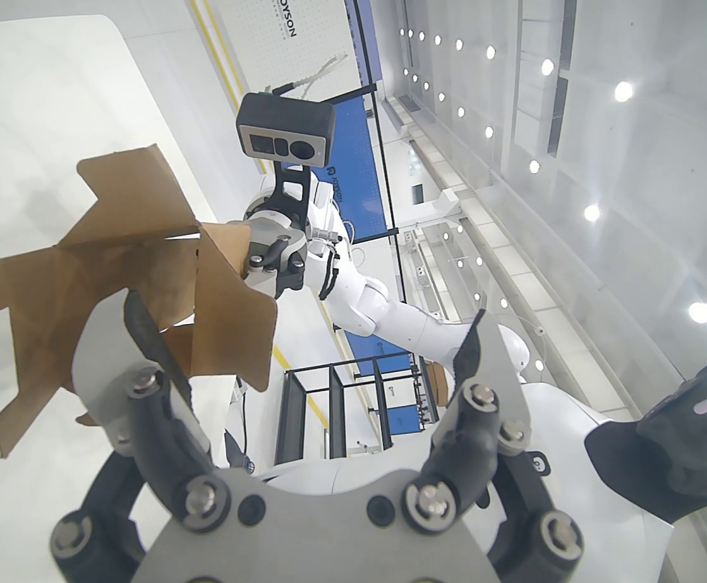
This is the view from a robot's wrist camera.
The picture puts point (520, 146) at a depth of 5.13 m.
Out of point (565, 245) and point (596, 513), closest to the camera is point (596, 513).
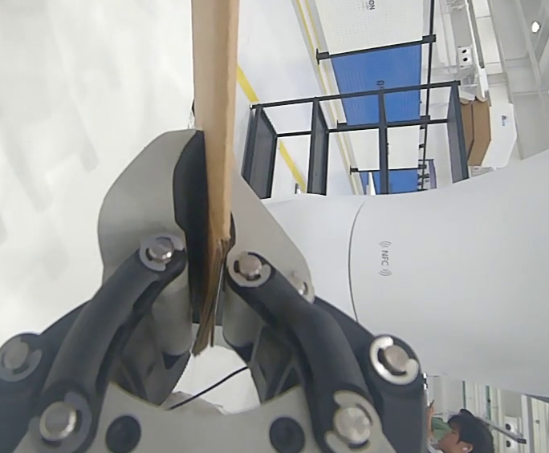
The picture puts point (312, 398) at a depth of 0.07 m.
Out of point (0, 102) and point (20, 430), closest to the camera is point (20, 430).
